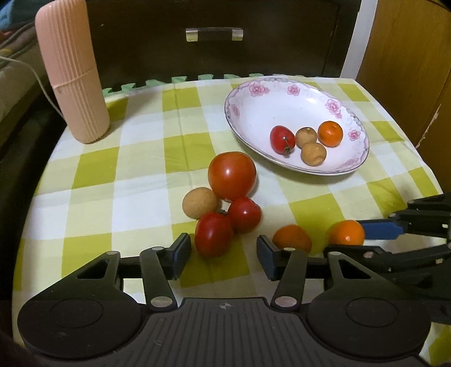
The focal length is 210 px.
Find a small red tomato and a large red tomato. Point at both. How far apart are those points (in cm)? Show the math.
Small red tomato: at (243, 213), depth: about 16.6 cm
Large red tomato: at (232, 172), depth: about 17.2 cm
Offset in the image plane: about 3.4 cm
Depth offset = 17.2 - 16.6 = 0.6 cm
Total distance = sqrt(offset in the image plane^2 + depth offset^2) = sqrt(3.4^2 + 0.6^2) = 3.5 cm
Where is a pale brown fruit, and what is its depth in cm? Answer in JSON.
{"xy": [313, 153], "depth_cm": 20.2}
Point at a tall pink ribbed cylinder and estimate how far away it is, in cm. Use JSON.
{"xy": [88, 108], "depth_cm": 19.3}
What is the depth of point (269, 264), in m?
0.114
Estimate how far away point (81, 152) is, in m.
0.221
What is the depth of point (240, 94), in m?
0.255
